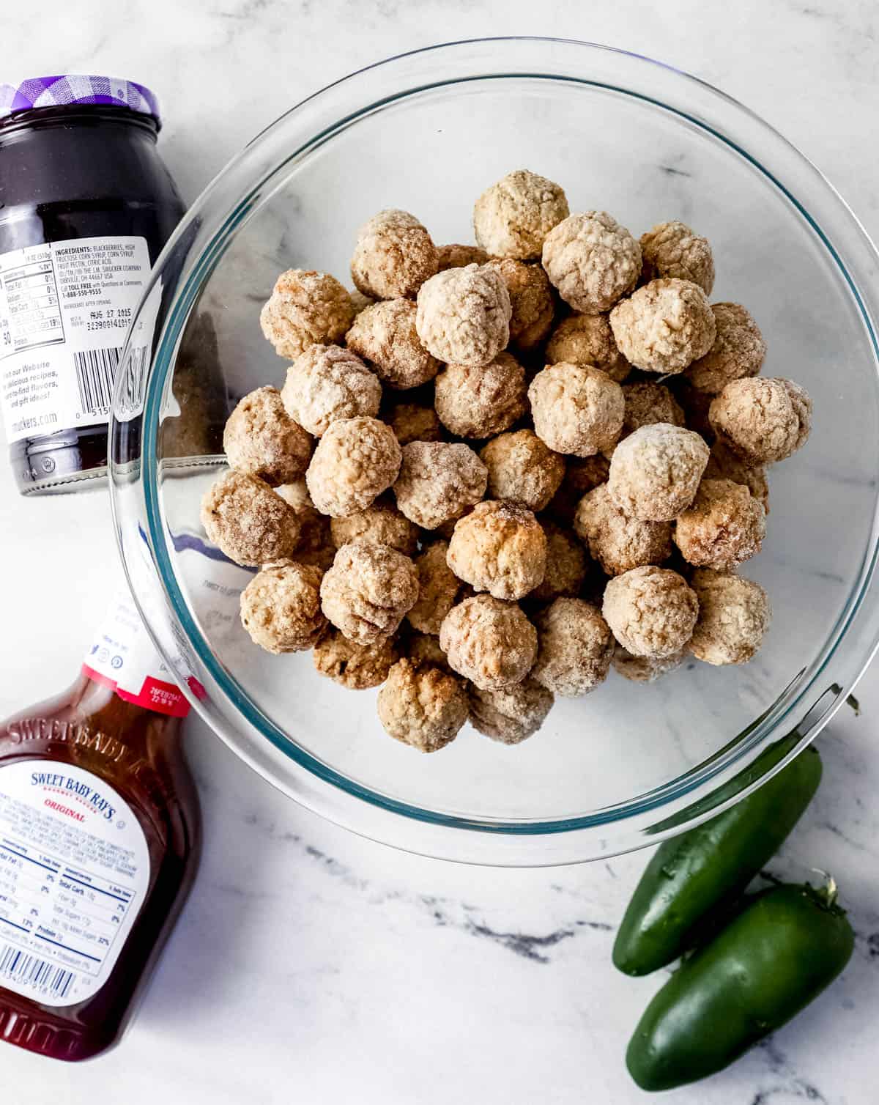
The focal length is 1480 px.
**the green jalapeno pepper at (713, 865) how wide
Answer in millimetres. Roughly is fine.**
29 millimeters

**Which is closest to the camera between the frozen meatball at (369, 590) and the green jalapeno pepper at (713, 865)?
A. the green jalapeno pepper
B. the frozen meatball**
B

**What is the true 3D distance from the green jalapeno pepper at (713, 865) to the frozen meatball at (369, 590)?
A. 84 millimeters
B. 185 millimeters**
B

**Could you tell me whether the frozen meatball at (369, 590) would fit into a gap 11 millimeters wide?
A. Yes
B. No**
B

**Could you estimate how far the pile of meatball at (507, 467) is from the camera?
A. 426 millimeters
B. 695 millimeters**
A

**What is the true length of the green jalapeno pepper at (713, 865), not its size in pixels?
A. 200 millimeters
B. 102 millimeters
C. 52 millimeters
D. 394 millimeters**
B

